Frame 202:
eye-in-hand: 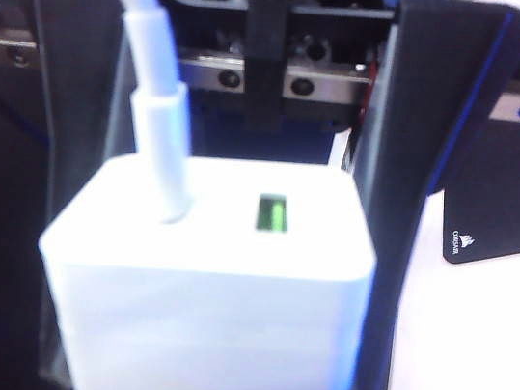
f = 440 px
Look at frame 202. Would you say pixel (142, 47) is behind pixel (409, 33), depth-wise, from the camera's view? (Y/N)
N
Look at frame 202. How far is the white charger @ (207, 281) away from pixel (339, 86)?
7.8 cm
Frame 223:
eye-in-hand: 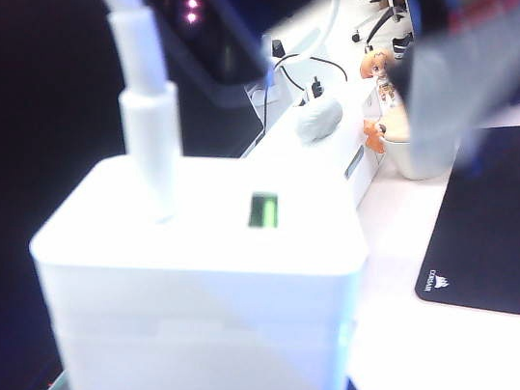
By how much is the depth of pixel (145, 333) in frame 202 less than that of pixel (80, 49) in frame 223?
27.5 cm
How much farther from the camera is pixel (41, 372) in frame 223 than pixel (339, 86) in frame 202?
20.2 cm
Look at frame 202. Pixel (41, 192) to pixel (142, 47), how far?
32.0 cm
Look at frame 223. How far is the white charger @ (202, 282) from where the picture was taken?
5.7 cm
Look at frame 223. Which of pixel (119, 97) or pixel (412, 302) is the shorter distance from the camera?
pixel (119, 97)
